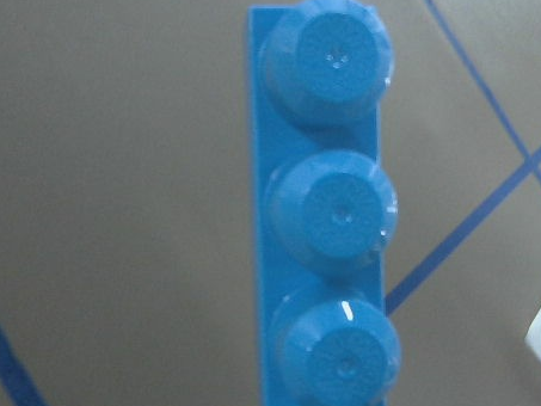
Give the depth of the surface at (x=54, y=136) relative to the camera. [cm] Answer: 26.9 centimetres
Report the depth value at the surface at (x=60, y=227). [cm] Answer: 26.1 centimetres
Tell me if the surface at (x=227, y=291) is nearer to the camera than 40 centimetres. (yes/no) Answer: yes
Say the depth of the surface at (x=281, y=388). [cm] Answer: 12.5 centimetres
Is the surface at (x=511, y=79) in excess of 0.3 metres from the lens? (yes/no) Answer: yes
